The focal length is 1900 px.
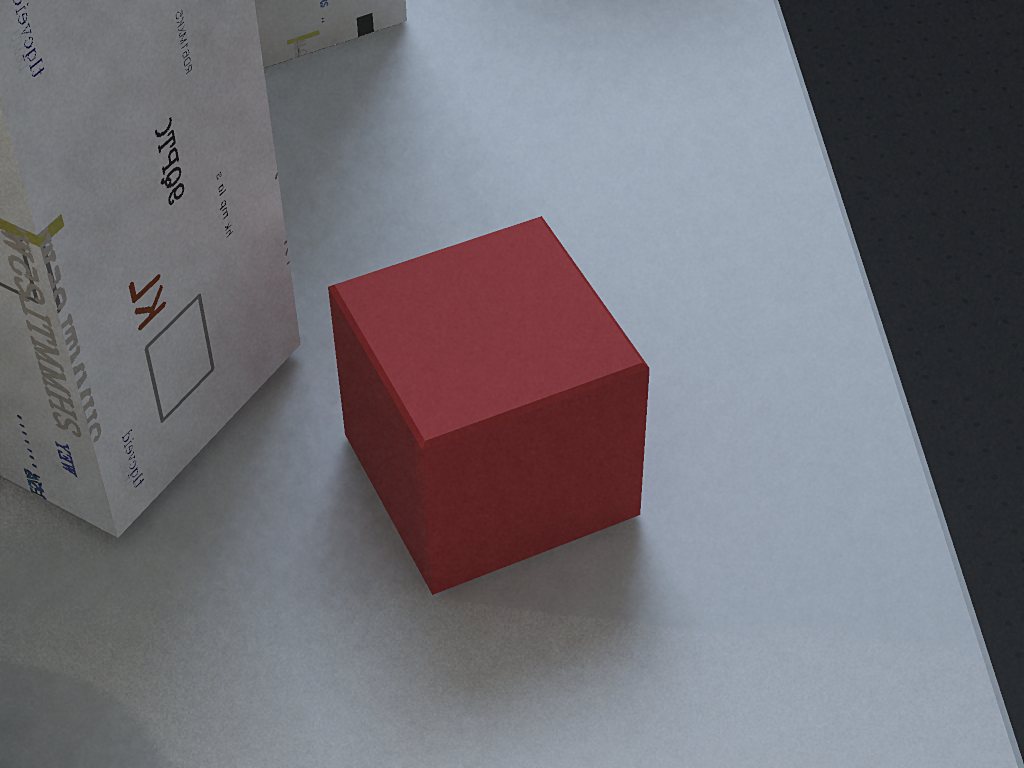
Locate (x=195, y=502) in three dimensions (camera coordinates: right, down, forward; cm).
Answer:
(-6.7, 2.5, 40.3)

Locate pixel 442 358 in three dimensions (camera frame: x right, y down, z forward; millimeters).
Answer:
(-13, -5, 365)

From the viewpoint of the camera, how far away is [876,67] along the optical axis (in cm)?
163.9

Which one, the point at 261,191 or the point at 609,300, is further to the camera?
the point at 609,300

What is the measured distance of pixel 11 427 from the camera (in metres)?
0.385

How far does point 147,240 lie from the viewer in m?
0.359

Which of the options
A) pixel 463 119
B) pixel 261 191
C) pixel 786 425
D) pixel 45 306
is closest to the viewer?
pixel 45 306

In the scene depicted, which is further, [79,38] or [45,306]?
[45,306]

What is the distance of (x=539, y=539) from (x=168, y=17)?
128mm

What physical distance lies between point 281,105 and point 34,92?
0.590 feet

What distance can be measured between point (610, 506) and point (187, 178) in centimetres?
10.8

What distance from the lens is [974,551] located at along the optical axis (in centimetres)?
128.9

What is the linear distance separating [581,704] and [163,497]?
0.102m

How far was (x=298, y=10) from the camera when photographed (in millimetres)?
492

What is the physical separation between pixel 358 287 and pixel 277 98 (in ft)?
0.426

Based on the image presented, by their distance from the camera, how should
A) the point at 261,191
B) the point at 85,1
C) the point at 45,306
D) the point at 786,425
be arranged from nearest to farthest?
the point at 85,1 < the point at 45,306 < the point at 261,191 < the point at 786,425

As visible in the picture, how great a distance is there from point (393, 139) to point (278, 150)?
0.095 ft

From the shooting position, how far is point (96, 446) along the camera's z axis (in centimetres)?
37.2

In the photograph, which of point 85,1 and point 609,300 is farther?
point 609,300

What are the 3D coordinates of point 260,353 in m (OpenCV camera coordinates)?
(-0.055, -0.007, 0.414)

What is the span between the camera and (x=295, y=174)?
473 mm

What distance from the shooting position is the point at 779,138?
48.0 centimetres

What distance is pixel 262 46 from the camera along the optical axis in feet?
1.623
